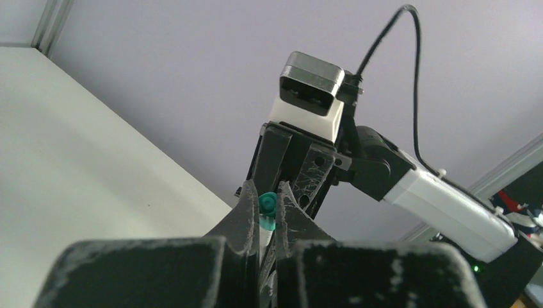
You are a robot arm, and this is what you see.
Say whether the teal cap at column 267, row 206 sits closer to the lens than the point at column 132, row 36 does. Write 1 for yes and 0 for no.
1
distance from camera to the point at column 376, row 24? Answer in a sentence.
The camera is 57.4 centimetres from the point at column 376, row 24.
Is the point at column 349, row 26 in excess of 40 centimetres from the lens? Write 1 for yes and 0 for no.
1
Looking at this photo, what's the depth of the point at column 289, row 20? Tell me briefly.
59.4 centimetres, roughly.
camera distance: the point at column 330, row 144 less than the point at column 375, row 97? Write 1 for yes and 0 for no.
1
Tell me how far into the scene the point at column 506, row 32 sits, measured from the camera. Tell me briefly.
54.4 centimetres, roughly.
